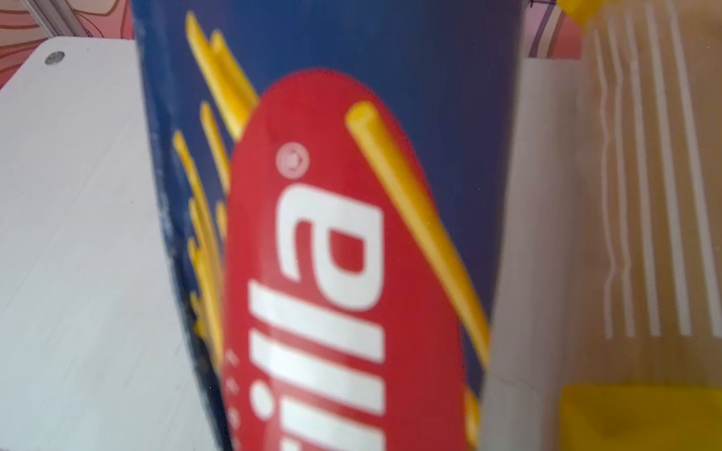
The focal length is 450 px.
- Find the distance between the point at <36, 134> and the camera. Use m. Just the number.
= 0.216
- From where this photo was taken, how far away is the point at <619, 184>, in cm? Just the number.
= 13.8
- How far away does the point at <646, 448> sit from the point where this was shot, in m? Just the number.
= 0.101
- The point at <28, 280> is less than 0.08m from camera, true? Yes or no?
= No
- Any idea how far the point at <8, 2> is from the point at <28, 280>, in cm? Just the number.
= 54.1
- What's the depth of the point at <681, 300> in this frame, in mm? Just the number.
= 115
